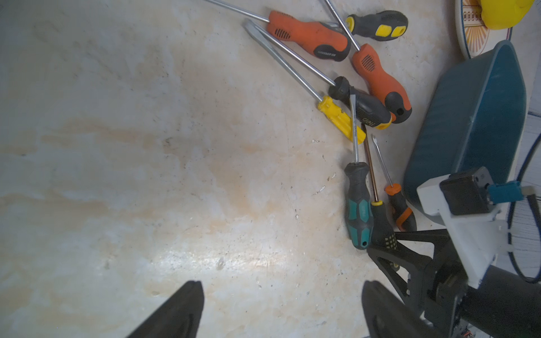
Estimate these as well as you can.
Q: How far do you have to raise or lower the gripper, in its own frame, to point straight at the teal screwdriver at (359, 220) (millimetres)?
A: Move the gripper 49 mm down.
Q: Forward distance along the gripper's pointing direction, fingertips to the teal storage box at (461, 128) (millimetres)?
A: Roughly 173 mm ahead of the tips.
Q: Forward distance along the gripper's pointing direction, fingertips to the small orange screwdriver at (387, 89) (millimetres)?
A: Roughly 173 mm ahead of the tips.
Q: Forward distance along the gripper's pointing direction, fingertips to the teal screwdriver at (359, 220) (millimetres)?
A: Roughly 108 mm ahead of the tips.
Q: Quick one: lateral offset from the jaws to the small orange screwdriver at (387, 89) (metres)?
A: 0.127 m to the right, approximately.
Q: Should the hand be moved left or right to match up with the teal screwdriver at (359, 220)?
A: right
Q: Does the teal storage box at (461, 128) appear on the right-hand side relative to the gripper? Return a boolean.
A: True
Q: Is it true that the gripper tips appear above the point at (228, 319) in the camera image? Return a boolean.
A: True.
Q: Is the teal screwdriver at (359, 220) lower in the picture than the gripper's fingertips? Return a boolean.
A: False.
